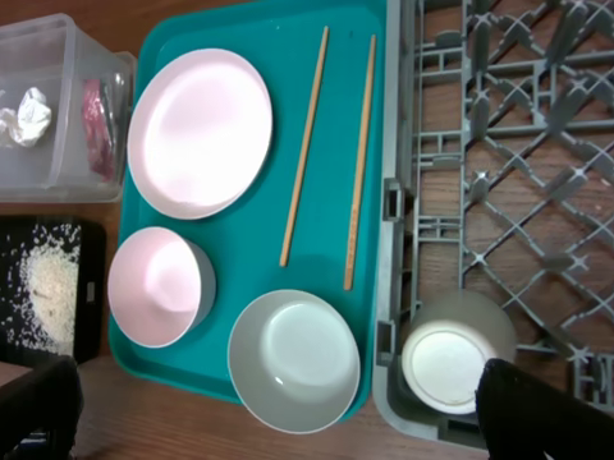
Operator: Q: distance between the surface at (90,201) and the small cup near (454,358)?
A) 23 cm B) 45 cm C) 6 cm D) 11 cm
Robot: B
Operator: Q: distance between the surface at (484,432) and the surface at (274,373)?
A) 32 cm B) 16 cm C) 8 cm
Robot: A
Operator: Q: distance between the surface at (195,302) and the surface at (591,220)?
A) 18 cm B) 36 cm
Robot: B
Operator: Q: distance between the surface at (370,139) and the surface at (4,88)?
A) 393 cm B) 205 cm C) 56 cm D) 107 cm
Robot: C
Operator: Say how much deeper the surface at (90,201) sits than the surface at (591,220).
A) 19 cm B) 28 cm
Robot: A
Operator: Distance of the small cup near (454,358) from the lens?
A) 53 cm B) 115 cm C) 25 cm
Robot: C
